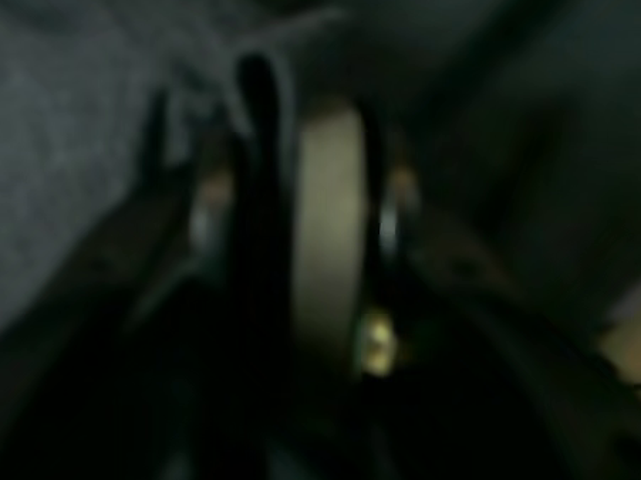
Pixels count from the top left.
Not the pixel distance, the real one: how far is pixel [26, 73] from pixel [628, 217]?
0.157 m
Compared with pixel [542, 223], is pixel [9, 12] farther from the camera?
No
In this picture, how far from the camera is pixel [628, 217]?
0.210 m
